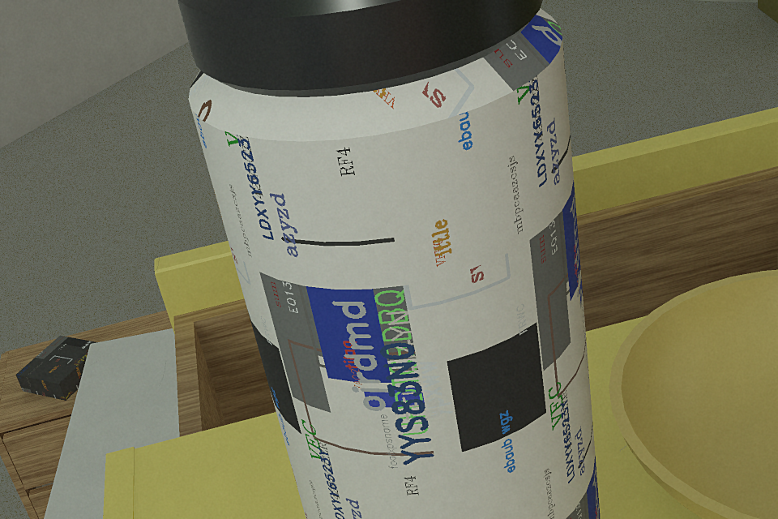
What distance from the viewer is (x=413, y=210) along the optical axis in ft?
0.520

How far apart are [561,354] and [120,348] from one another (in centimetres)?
72.1

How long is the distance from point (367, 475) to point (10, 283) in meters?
2.623

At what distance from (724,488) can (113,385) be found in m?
0.638

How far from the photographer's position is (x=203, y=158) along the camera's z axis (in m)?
3.099

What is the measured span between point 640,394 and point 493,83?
0.140 m

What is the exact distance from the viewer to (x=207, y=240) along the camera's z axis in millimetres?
2659

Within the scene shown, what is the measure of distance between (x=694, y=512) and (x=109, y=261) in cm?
253.8

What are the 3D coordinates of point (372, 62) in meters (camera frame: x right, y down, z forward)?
(-0.002, -0.028, 0.149)

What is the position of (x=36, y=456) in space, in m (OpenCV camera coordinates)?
(-0.443, 0.247, 1.313)

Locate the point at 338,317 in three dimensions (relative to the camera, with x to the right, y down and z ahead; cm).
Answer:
(-0.8, 0.9, 17.1)

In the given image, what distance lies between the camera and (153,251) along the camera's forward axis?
104.50 inches

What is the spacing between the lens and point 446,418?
18.0cm

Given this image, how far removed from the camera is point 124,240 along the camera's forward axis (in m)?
2.733

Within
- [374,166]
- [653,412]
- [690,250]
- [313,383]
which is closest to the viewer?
[374,166]

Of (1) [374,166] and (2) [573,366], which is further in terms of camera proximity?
(2) [573,366]

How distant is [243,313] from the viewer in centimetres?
43.2

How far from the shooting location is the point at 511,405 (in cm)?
18.3

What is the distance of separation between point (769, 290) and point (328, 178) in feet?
0.592

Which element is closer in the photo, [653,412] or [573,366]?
[573,366]

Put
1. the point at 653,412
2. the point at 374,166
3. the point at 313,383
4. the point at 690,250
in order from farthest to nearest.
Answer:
the point at 690,250
the point at 653,412
the point at 313,383
the point at 374,166

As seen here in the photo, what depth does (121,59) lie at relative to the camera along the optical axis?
3.805m
